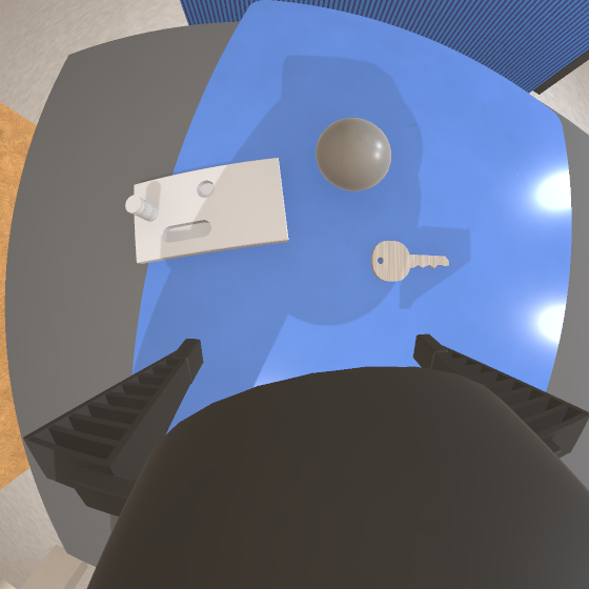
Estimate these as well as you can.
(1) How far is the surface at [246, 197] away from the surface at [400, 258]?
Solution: 9.9 centimetres
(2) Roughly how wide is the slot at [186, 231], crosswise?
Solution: 1.0 centimetres
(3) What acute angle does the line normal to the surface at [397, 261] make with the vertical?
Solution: 0°
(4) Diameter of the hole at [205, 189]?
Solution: 1.1 centimetres
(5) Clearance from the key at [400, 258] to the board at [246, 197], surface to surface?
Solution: 5.1 centimetres
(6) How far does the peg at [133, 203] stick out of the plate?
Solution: 2.4 centimetres
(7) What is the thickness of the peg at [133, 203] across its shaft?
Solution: 1.0 centimetres
